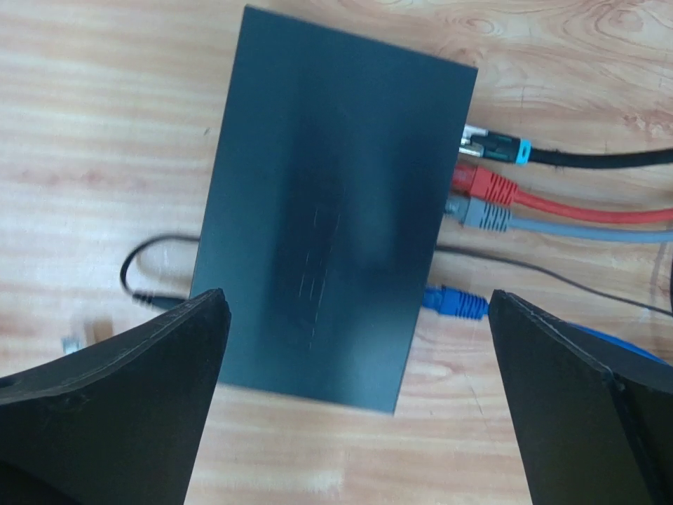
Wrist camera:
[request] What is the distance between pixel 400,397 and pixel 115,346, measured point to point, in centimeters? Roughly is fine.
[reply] approx. 17 centimeters
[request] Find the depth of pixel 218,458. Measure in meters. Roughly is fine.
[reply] approx. 0.24 meters
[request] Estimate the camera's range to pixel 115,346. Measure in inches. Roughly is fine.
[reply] approx. 4 inches
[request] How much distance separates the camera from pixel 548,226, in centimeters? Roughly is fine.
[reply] approx. 21 centimeters
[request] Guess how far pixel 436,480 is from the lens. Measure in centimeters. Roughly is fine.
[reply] approx. 25 centimeters
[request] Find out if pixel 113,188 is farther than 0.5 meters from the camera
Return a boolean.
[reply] false
